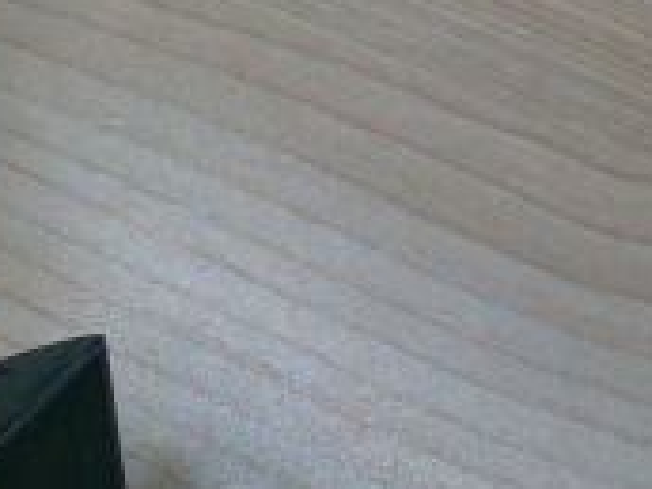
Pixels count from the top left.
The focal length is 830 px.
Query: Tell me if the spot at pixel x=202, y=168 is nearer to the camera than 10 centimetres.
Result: No
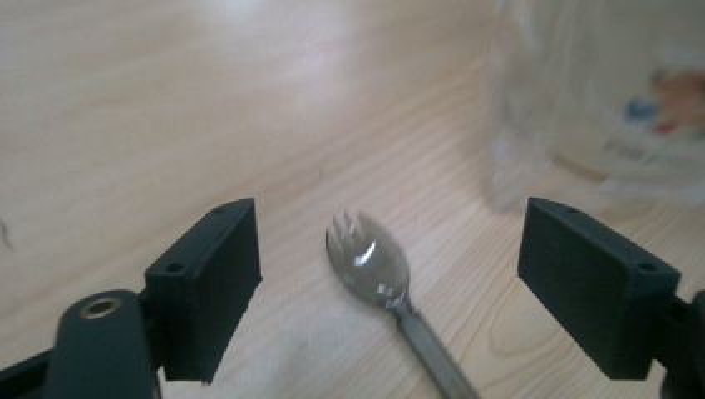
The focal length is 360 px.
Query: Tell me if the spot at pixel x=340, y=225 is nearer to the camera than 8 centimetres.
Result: No
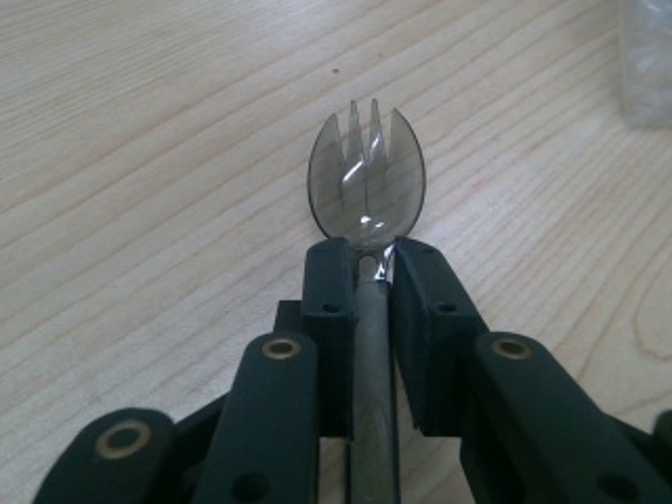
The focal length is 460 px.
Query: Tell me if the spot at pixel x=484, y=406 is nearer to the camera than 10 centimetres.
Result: Yes
